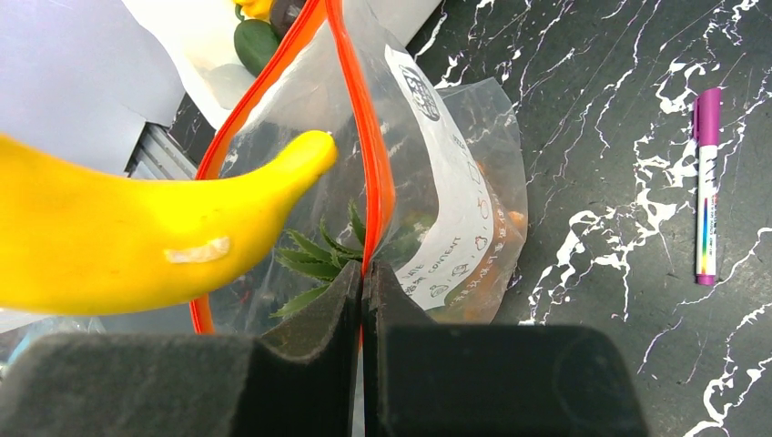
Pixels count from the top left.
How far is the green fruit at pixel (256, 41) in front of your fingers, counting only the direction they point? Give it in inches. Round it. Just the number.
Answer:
14
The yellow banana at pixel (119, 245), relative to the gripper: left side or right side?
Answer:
left
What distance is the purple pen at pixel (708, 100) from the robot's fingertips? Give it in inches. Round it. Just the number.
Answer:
12
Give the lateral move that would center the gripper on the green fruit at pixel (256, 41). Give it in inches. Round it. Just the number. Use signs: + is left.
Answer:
5
